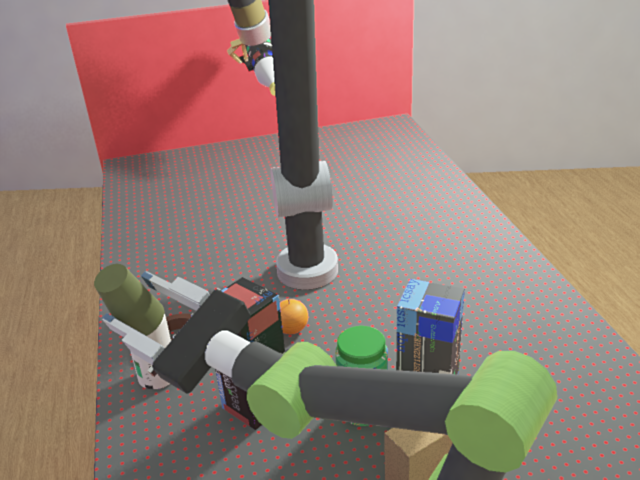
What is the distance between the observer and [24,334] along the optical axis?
2631mm

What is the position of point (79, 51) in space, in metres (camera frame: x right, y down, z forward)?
(-0.576, -0.452, 1.667)

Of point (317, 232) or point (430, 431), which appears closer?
point (430, 431)

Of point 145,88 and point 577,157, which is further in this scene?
point 577,157

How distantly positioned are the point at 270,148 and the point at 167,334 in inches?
33.70

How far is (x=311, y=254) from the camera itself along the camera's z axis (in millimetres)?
1279

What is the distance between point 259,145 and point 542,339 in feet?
3.171

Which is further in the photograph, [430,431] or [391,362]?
[391,362]

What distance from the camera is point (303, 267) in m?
1.293

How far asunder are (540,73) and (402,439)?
2.746 m

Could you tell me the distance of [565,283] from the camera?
4.159 feet

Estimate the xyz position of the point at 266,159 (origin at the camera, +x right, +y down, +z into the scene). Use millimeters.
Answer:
(-136, -205, 1768)

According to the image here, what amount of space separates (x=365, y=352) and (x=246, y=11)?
0.836 metres

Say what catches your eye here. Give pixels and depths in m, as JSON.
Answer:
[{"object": "cup", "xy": [128, 299], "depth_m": 0.887}]

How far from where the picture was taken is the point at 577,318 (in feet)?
3.885

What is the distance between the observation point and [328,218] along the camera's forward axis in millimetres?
1507

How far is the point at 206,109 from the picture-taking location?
181.8cm

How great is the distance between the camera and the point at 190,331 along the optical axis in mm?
833
